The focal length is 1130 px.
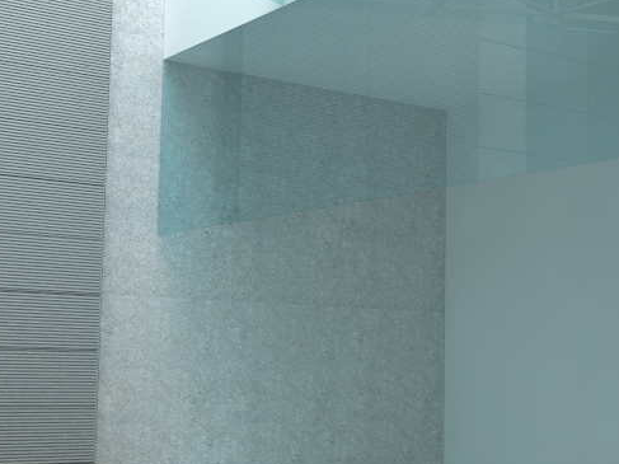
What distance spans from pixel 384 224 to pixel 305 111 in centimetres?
233

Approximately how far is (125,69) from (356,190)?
2.17 m

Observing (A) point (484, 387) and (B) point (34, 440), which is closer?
(B) point (34, 440)

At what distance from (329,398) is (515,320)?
132 cm

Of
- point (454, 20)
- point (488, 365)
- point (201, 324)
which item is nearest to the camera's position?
point (454, 20)

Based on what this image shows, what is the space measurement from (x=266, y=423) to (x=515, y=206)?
7.16ft

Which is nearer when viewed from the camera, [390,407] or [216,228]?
[216,228]

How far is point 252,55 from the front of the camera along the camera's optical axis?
6001 millimetres

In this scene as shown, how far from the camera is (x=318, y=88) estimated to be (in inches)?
215

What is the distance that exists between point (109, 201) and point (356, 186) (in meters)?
1.98

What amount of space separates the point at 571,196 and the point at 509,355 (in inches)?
44.5

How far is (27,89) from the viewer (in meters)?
6.12

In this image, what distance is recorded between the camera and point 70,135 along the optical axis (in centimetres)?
625

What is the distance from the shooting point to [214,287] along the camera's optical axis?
6931 mm

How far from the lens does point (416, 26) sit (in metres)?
4.90

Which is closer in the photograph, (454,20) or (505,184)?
(454,20)

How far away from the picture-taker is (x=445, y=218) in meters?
8.08

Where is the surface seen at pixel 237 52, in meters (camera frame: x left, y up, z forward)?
(0.40, 0.97, 6.13)

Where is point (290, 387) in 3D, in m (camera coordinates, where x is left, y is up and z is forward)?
(0.12, -0.99, 7.20)

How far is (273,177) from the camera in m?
5.73

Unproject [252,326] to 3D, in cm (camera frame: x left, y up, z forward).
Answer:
(36, -59, 707)

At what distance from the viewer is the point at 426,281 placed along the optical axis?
7.93 metres

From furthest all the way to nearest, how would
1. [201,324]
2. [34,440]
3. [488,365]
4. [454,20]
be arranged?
[488,365] → [201,324] → [34,440] → [454,20]
